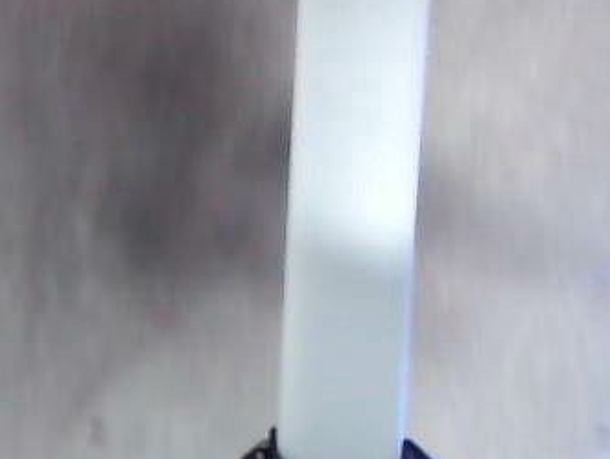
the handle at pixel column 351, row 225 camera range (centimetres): 11.1
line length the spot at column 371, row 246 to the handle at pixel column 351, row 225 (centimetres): 0.4
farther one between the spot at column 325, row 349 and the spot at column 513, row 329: spot at column 513, row 329
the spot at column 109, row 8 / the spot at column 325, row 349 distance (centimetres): 19.2
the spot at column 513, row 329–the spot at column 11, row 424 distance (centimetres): 16.7
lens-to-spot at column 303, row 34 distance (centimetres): 11.3
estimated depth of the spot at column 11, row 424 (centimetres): 27.9
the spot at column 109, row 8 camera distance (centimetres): 27.2
